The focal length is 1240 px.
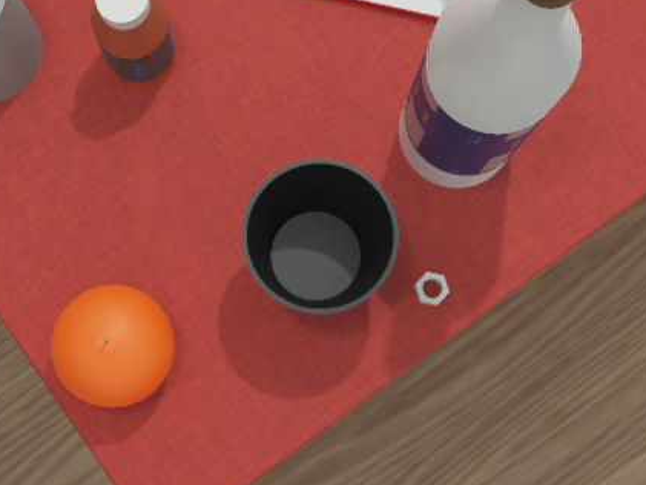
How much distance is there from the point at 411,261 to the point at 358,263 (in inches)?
1.39

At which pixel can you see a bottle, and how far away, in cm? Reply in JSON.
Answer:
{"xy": [132, 31], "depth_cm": 72.2}

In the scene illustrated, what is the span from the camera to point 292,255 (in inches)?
31.38

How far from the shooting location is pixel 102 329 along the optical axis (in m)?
0.72

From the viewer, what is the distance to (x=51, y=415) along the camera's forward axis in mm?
1580

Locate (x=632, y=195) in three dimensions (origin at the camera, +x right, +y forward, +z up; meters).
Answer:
(0.203, 0.815, 0.031)

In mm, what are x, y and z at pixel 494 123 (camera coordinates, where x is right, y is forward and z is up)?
(89, 642, 62)

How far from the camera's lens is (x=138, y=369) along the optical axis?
0.73 metres

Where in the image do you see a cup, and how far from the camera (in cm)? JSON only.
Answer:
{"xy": [319, 235], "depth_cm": 80.0}

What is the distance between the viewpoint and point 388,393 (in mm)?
1600

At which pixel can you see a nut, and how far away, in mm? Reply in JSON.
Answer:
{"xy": [441, 284], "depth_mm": 794}

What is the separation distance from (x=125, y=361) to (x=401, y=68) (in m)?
0.27

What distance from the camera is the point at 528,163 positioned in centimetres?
81.6

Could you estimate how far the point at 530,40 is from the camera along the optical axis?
1.889 feet

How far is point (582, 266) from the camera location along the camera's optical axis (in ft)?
5.36
